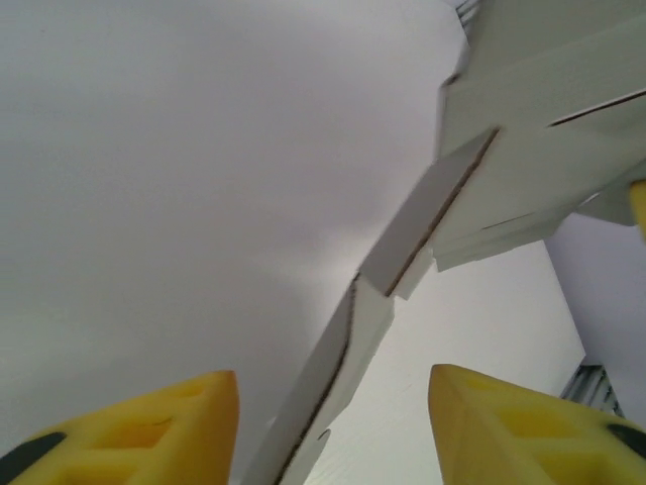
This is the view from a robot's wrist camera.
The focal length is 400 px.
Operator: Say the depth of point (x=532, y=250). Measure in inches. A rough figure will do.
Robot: Around 27 inches.
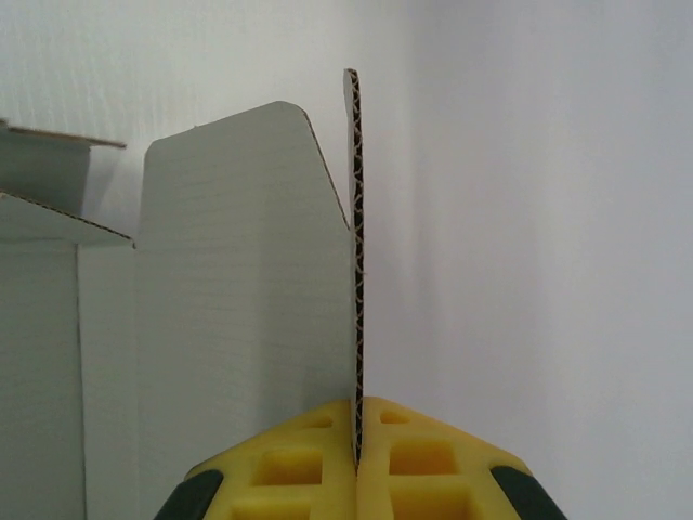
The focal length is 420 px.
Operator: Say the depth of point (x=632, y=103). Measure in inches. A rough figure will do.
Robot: Around 12 inches.
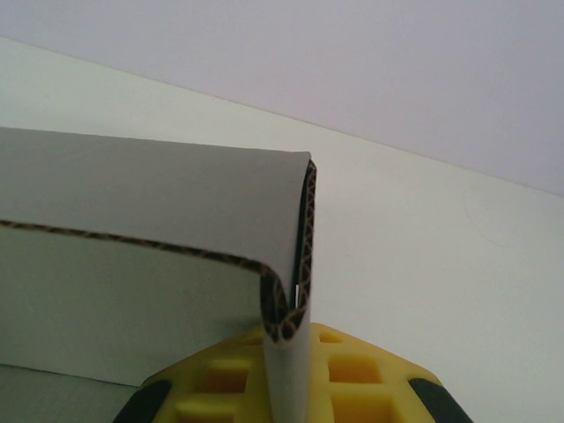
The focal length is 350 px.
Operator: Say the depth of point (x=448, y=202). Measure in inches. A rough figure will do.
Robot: Around 18 inches.
